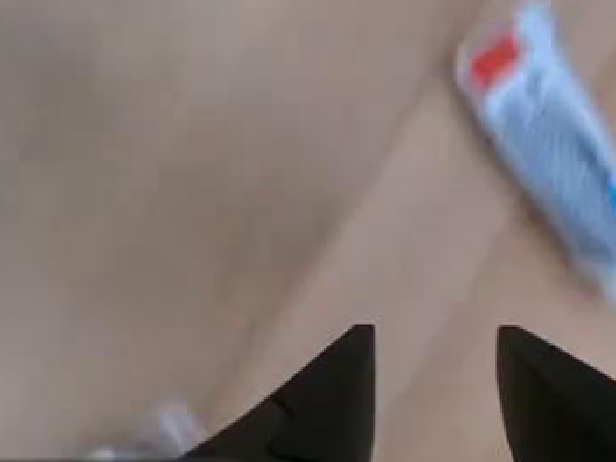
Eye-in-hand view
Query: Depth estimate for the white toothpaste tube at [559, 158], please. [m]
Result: About 0.153 meters.
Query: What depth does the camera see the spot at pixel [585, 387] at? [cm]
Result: 7.1 centimeters, roughly.
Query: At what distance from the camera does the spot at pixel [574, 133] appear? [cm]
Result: Around 15.4 centimeters.
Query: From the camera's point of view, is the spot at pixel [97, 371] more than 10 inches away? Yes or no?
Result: No.
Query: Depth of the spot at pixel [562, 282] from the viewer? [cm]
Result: It's roughly 17.9 centimeters from the lens.
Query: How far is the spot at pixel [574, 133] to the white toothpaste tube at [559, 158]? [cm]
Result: Straight line: 0.9 centimeters.
